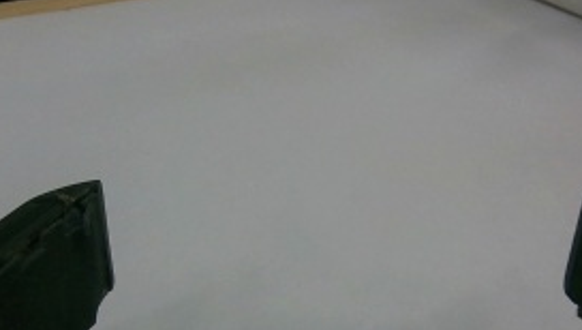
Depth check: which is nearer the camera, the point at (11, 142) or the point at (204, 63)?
the point at (11, 142)
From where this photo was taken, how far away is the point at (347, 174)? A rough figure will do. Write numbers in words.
twenty-three centimetres
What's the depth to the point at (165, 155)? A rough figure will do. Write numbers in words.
twenty-three centimetres
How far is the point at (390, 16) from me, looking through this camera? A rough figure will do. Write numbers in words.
thirty-eight centimetres
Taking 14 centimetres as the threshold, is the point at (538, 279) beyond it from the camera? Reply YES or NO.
YES
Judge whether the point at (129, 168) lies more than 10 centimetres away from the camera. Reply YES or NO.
YES
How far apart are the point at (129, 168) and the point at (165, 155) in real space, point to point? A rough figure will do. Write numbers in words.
two centimetres
